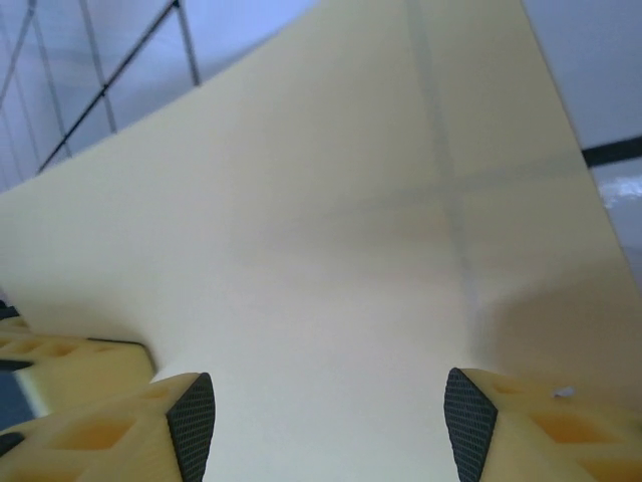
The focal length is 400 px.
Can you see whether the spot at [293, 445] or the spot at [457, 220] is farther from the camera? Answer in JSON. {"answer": "spot at [293, 445]"}
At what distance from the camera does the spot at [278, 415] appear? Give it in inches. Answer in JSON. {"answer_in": 6.7}
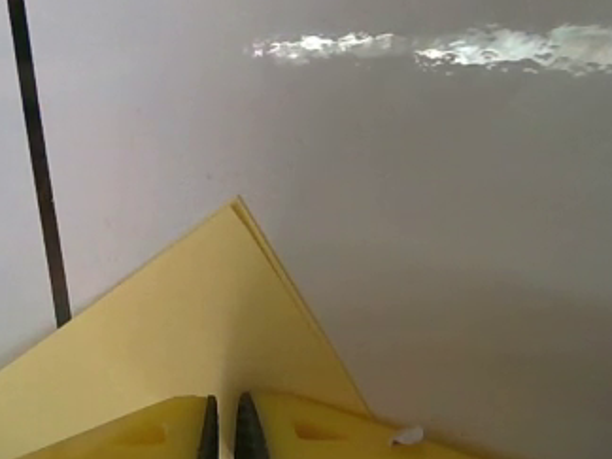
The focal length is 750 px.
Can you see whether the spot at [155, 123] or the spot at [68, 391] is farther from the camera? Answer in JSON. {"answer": "spot at [68, 391]"}
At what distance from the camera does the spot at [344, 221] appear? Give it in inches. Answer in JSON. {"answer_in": 3.1}
